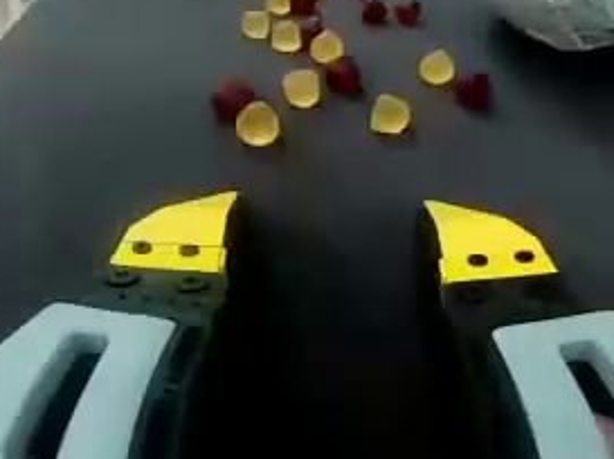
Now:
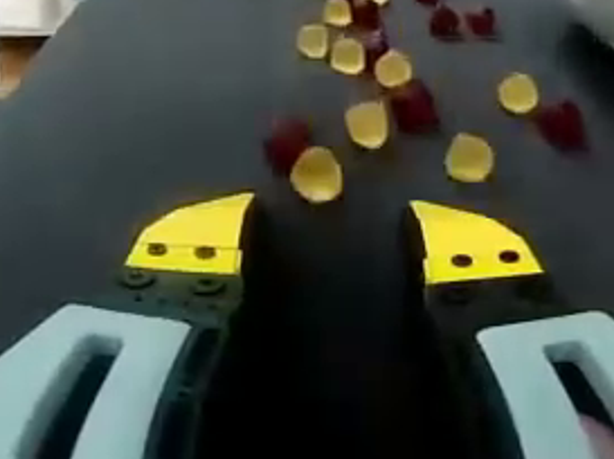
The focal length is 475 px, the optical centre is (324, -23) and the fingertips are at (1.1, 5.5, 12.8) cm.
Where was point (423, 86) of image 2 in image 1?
[353, 62]
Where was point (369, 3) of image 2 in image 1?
out of view
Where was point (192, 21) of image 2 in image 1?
[146, 10]
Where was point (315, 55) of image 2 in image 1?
[257, 36]
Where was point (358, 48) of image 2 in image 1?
[295, 29]
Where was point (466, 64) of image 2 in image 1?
[394, 47]
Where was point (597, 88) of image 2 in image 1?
[513, 68]
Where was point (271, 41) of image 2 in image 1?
[215, 28]
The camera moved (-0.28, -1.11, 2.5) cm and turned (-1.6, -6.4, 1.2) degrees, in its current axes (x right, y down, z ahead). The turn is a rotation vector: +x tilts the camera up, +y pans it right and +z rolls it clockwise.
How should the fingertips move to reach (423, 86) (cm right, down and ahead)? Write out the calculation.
In image 1: (353, 62)
Lens distortion: small
With the camera's turn undone = (353, 62) rotated by (1.6, 6.4, -1.2) degrees = (408, 48)
Parallax in y = 48 - 86 = -38 px
Pixels from centre = 48 - (-23) = 71 px
Depth = (focal length * move down - pixels from centre * move ahead) / parallax = (475 * (-1.11) - 71 * 2.5) / (-38) = (-527.25 - 177.5) / (-38) = -704.75 / (-38) = 18.5 cm
Right of the camera ≈ 4.0 cm
Down from the camera ≈ 4.4 cm
Offset = (right, down, depth) - fingertips = (4.0, 4.4, 18.5) - (1.1, 5.5, 12.8) = (2.9, -1.1, 5.7) cm
Would closing now pinch that exact spot? no
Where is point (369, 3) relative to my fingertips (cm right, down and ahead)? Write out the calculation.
In image 1: out of view, so can't triangulate
Depth by eye ≈ 25.2 cm
Right of the camera = (x - centre x) * depth / focal length = (369 - 324) * 25.2 / 475 = 2.4 cm
Down from the camera = (y - centre y) * depth / focal length = (3 - (-23)) * 25.2 / 475 = 1.4 cm
Offset = (right, down, depth) - fingertips = (2.4, 1.4, 25.2) - (1.1, 5.5, 12.8) = (1.3, -4.1, 12.4) cm
Would closing now pinch that exact spot? no
